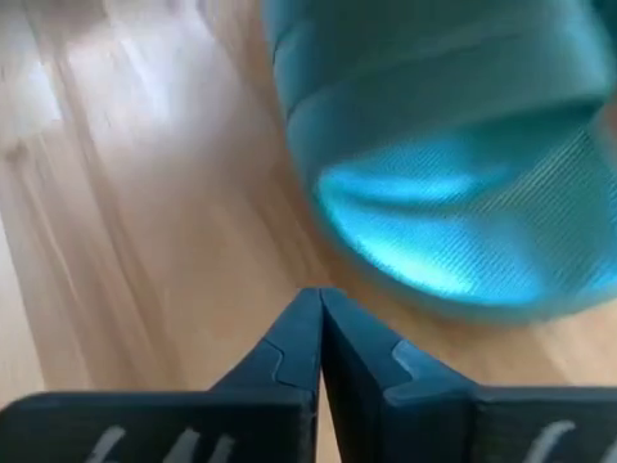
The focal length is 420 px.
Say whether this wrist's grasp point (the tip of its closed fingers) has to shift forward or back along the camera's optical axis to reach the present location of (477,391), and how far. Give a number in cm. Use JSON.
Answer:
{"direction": "back", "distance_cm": 7.1}

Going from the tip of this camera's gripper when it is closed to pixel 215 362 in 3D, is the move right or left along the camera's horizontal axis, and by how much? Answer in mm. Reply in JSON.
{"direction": "left", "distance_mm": 38}

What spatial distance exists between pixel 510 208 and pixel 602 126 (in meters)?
0.06

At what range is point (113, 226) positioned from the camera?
0.577ft

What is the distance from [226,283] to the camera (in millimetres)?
161

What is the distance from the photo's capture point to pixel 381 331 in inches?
3.10

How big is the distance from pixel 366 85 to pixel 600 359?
0.11m

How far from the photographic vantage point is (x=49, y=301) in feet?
0.55

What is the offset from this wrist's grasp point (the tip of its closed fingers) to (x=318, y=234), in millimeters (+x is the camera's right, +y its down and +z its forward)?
(0, -17, 55)

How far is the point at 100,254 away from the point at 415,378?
0.15 metres

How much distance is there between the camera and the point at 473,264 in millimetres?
141

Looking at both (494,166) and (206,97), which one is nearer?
(494,166)

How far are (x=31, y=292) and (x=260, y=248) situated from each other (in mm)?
100

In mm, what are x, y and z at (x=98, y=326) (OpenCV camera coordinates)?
(-84, 38, 160)

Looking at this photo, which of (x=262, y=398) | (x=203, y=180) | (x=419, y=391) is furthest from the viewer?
(x=203, y=180)

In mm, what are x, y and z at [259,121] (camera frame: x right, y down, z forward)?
(-23, -50, 188)

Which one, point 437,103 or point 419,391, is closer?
point 419,391

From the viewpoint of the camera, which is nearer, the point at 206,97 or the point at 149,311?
the point at 149,311

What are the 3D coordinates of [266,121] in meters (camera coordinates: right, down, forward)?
(-0.019, -0.050, 0.188)

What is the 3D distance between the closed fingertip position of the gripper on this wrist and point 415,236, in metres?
0.05

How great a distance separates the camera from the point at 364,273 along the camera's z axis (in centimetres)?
15.5

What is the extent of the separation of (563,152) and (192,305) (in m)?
0.15

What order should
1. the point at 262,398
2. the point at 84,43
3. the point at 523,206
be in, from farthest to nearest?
the point at 84,43, the point at 523,206, the point at 262,398

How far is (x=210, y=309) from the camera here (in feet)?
0.52

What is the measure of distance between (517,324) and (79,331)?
0.534 ft

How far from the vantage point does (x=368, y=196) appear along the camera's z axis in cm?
15.0

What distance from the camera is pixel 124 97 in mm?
203
